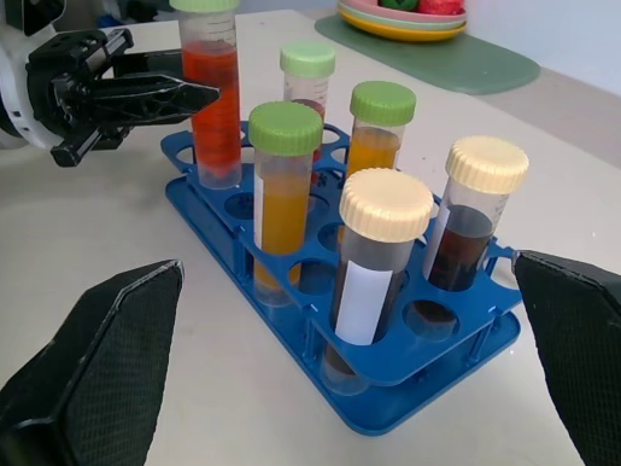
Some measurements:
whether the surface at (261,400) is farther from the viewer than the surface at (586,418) Yes
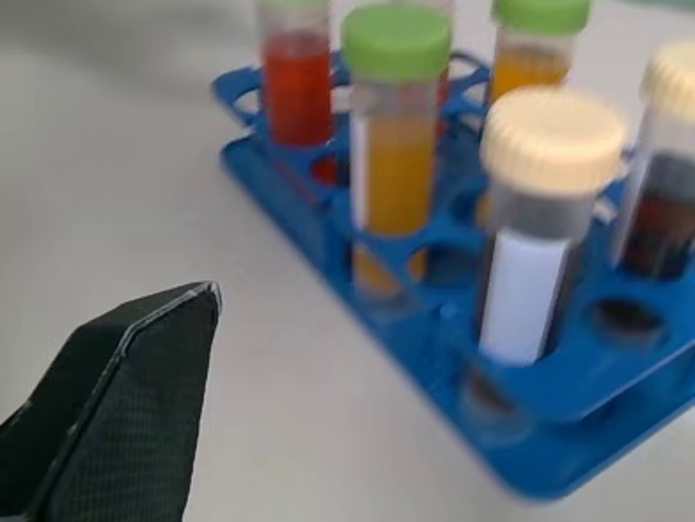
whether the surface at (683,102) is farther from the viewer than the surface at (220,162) No
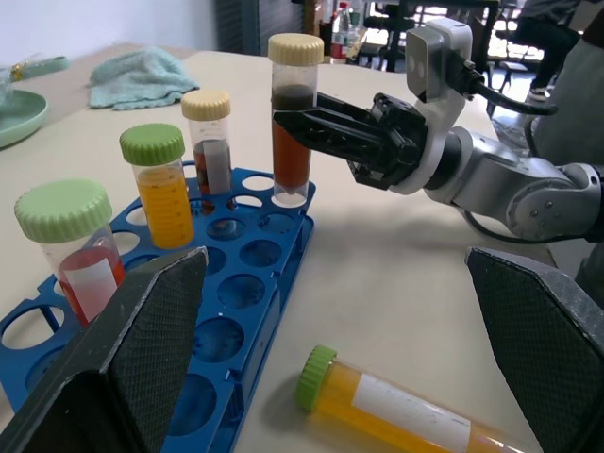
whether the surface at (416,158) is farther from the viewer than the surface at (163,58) No
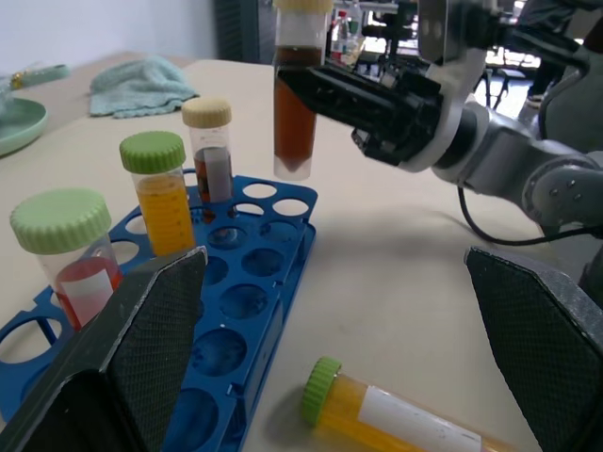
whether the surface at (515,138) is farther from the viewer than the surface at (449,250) No
